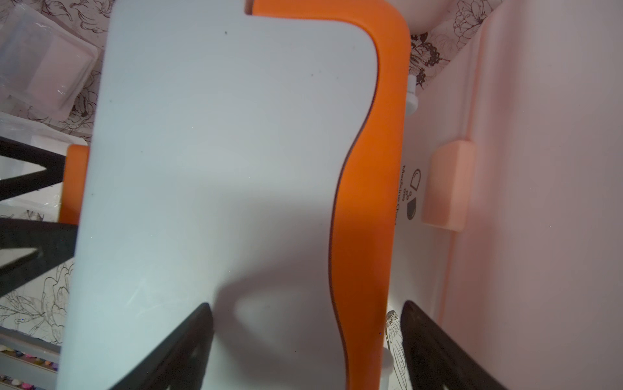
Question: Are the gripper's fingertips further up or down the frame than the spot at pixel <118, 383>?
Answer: up

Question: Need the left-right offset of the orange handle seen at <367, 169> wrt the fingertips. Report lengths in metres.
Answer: 0.026 to the right

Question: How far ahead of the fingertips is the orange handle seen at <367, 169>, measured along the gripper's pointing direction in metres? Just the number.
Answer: 0.027

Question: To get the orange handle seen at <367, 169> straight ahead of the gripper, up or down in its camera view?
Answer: up

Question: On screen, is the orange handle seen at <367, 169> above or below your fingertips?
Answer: above

